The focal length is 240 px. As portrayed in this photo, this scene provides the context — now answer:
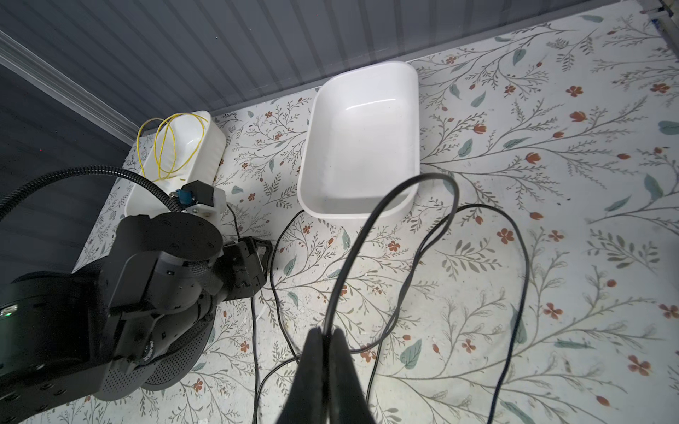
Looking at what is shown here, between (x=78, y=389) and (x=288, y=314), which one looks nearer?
(x=78, y=389)

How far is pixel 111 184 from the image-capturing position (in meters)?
0.718

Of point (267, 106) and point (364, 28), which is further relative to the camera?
point (267, 106)

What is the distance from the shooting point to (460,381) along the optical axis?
244 mm

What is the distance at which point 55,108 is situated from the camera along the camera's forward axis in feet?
2.026

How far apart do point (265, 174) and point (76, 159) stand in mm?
593

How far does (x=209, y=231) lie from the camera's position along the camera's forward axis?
21.6 cm

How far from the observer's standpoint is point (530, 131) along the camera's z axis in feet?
1.029

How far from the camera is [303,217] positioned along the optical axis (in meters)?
0.394

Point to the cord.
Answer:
[367,227]

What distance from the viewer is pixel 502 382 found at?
23.3 cm

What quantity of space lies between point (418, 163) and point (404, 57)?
29.5cm

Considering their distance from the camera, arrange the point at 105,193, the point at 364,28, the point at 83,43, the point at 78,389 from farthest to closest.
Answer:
the point at 105,193 > the point at 83,43 > the point at 364,28 > the point at 78,389

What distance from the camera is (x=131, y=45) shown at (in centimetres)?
52.0

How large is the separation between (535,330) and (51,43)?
995 mm

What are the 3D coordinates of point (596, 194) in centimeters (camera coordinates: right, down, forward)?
(29.8, -1.3, 26.3)

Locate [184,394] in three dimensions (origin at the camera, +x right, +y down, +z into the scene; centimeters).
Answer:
(-21.0, 25.9, 35.0)

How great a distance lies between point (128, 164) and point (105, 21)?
0.337 meters
